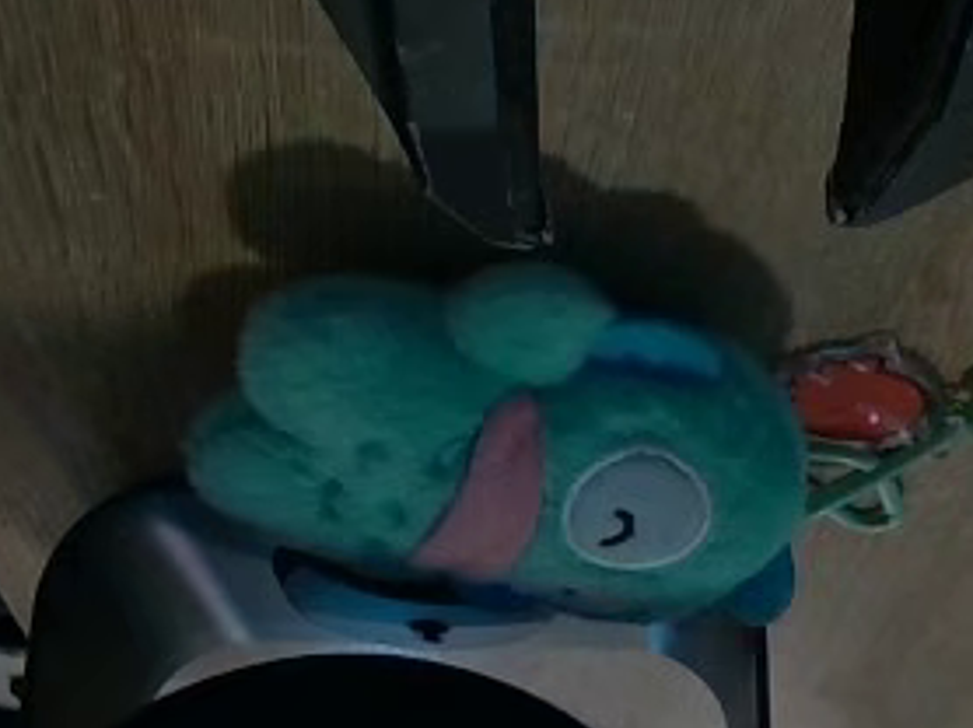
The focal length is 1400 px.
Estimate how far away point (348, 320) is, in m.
0.21
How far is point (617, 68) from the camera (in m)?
0.20
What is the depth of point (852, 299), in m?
0.24
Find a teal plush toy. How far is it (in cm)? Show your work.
Position in the image: (533, 442)
Opposite edges: (238, 372), (803, 489)
Apparent size = √((803 - 238)² + (489 - 372)²) = 577 px
True size ≈ 9.3 cm
Distance from the camera = focal length · true size / apparent size = 1400 · 9.3 / 577 = 22.6 cm
